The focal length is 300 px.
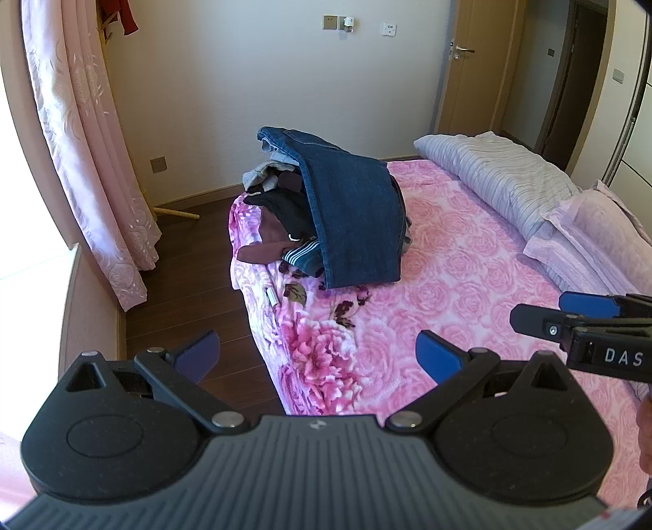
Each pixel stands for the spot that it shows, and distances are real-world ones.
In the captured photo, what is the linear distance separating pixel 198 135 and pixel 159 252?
0.674 metres

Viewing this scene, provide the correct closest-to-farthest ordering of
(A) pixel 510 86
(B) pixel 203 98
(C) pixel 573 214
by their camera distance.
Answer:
(C) pixel 573 214 → (B) pixel 203 98 → (A) pixel 510 86

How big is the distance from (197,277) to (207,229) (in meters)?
0.351

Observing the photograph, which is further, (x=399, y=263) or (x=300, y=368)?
(x=399, y=263)

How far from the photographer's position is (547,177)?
1.018 m

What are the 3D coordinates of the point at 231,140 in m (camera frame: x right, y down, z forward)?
(-0.494, -0.698, 1.638)

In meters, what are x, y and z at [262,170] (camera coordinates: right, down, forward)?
(-0.126, -0.207, 0.678)

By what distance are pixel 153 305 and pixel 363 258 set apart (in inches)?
41.59

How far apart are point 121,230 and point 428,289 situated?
1.176 meters

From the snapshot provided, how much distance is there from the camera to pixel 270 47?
133.9cm

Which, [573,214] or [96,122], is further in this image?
[96,122]

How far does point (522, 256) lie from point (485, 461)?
39.74 inches

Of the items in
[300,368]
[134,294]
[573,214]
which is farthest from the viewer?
[134,294]

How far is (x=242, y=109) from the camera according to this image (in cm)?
153.6

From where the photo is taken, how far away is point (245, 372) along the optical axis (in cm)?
109.5

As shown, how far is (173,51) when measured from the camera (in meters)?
1.128

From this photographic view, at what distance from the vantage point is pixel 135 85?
45.28 inches

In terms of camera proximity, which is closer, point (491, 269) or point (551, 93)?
point (491, 269)

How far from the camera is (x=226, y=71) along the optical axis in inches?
52.71

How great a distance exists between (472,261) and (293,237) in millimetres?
518

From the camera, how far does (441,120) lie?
2010 mm

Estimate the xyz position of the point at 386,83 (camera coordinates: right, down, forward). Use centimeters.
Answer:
(45.6, -117.4, 176.9)

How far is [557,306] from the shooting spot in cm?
69.9
